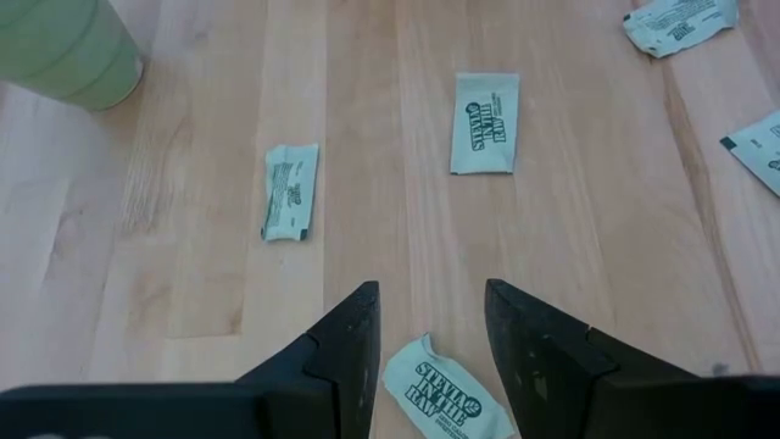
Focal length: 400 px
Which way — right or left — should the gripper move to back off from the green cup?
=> right
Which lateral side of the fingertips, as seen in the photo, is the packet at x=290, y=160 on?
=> left
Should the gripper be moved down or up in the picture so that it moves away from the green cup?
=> down
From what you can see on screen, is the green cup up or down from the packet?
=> up
